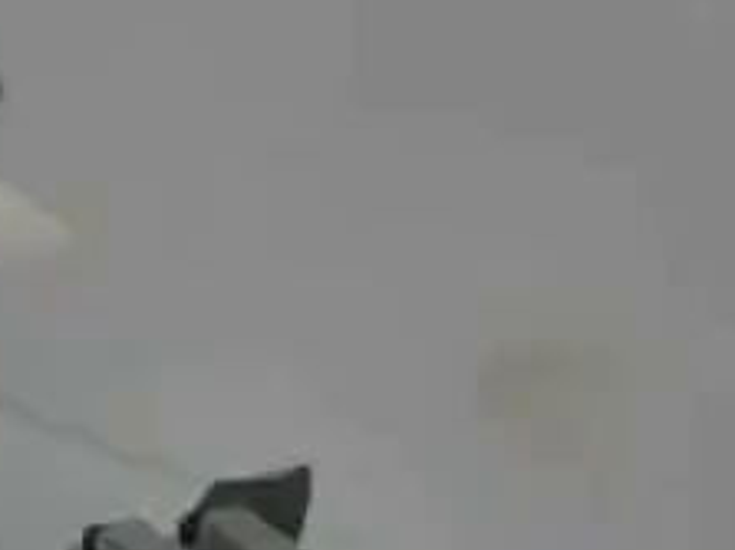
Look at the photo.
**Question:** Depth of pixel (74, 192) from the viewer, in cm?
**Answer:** 70.0 centimeters, roughly.

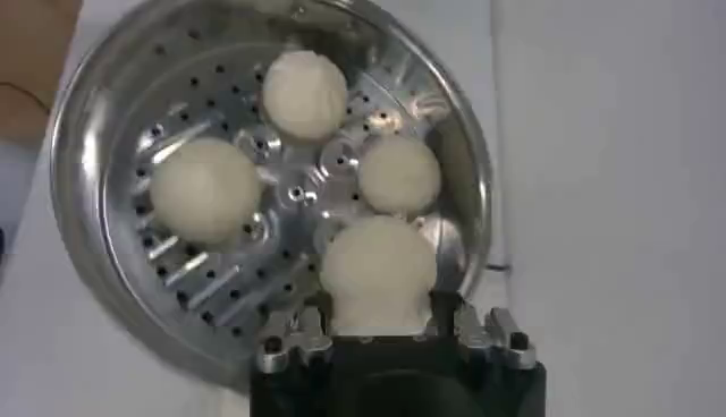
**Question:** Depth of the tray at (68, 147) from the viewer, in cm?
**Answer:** 21.4 centimeters, roughly.

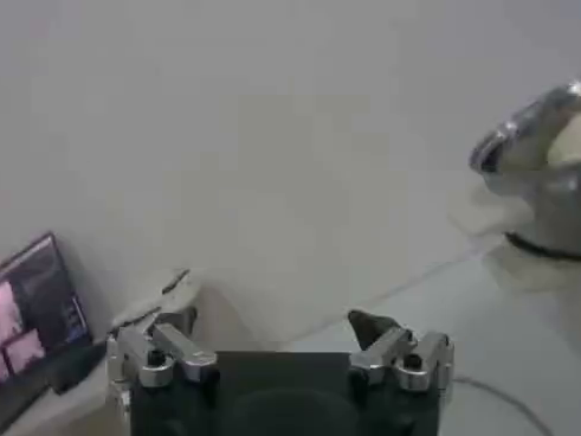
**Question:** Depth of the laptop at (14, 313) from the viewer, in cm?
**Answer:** 80.3 centimeters, roughly.

